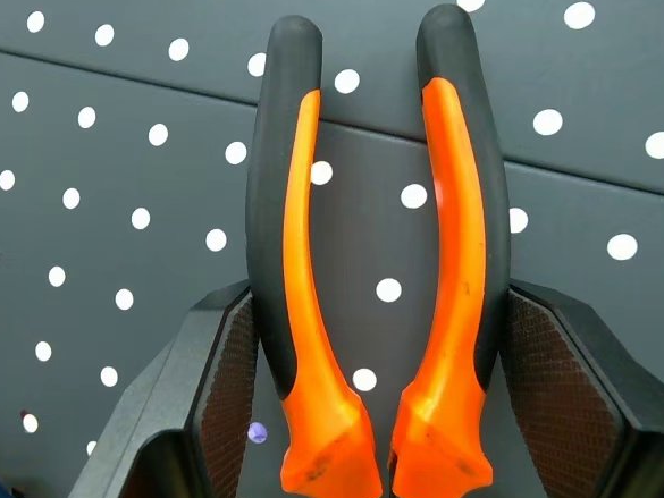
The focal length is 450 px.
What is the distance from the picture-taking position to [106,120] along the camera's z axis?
13.0 centimetres

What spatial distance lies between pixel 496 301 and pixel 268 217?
0.046m

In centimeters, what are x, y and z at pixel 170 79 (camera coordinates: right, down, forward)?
(-4.6, -4.8, 12.5)

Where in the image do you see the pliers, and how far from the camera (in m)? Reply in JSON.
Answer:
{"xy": [460, 239], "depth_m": 0.085}

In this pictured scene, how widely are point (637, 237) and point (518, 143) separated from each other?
0.034 meters

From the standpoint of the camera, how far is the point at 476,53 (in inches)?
3.71

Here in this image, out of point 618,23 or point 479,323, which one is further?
point 618,23

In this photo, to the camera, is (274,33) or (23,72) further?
(23,72)

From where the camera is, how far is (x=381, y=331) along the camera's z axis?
0.112 m

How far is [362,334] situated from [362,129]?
0.172ft

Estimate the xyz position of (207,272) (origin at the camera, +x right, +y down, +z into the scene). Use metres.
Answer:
(-0.034, 0.006, 0.121)

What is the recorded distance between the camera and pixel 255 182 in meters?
0.086

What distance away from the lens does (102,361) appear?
12.9cm

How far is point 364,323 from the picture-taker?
0.372 ft

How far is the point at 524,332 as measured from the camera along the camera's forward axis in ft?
0.272

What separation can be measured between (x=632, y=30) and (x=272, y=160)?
0.293ft

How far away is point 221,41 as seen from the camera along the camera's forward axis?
12.3cm

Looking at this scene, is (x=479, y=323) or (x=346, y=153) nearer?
(x=479, y=323)
